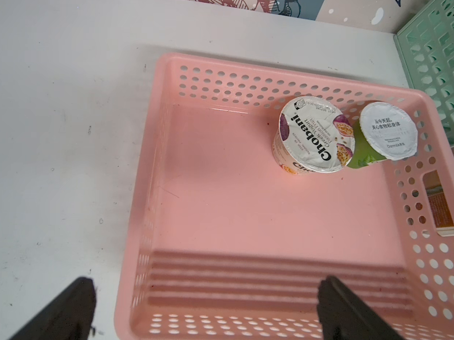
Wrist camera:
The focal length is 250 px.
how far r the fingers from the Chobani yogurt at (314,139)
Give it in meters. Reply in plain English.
Distance from the fingertips to the Chobani yogurt at (314,139): 0.237 metres.
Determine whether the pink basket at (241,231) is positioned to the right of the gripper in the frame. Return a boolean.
true
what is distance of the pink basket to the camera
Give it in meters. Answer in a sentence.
The range from the camera to the pink basket is 0.292 metres.
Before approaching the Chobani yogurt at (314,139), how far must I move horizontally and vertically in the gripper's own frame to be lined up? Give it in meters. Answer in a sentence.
The alignment correction needed for the Chobani yogurt at (314,139) in the gripper frame is 0.125 metres right and 0.034 metres down.
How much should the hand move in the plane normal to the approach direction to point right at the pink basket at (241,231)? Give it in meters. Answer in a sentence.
In the gripper frame, pointing the fingers straight at the pink basket at (241,231) calls for a shift of 0.041 metres right and 0.128 metres down.
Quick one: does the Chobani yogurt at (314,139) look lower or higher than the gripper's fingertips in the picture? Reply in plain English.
The Chobani yogurt at (314,139) is higher in the picture.
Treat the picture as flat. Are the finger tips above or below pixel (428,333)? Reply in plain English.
In the picture, the finger tips are above pixel (428,333).
